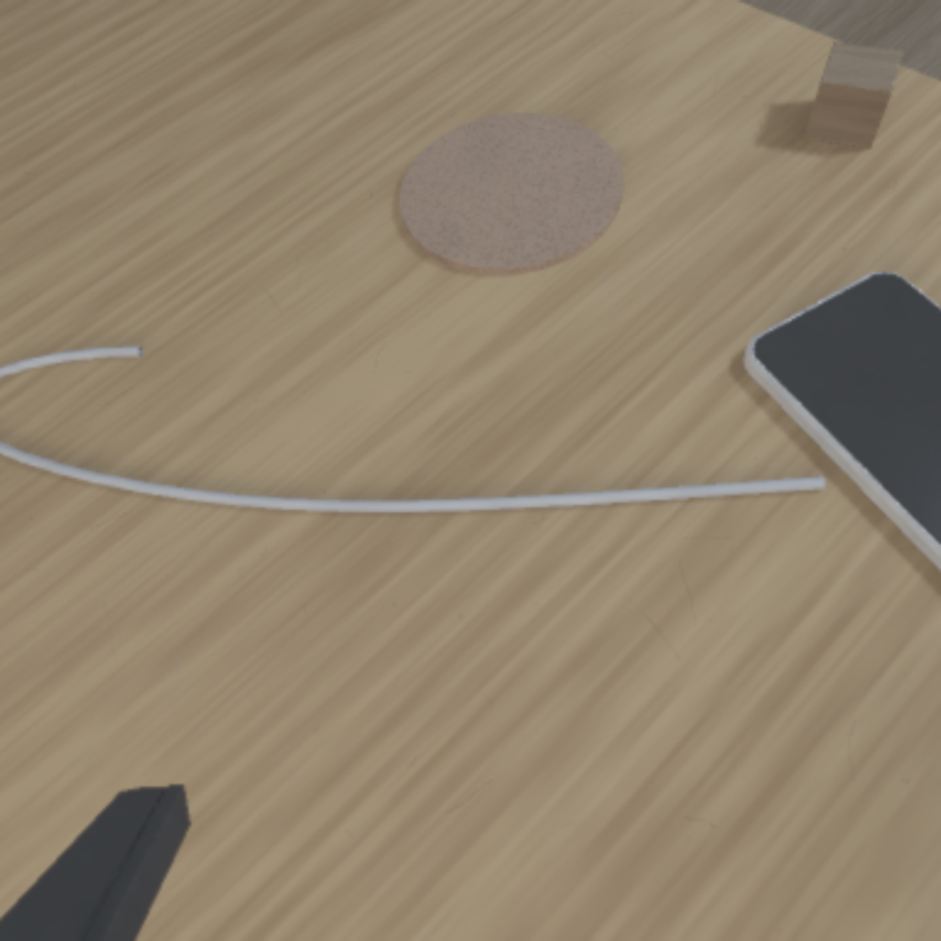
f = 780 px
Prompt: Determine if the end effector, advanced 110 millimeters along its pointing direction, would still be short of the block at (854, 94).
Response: yes

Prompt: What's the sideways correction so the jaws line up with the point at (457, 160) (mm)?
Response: 25 millimeters to the left.

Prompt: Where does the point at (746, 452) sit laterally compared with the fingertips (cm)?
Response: From here, 8.0 centimeters to the right.

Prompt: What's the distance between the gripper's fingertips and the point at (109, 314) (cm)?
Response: approx 31.5 centimeters

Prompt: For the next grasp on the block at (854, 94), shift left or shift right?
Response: For the block at (854, 94), it's right.

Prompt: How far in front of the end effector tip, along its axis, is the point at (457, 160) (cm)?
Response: About 30.1 centimeters along the axis.

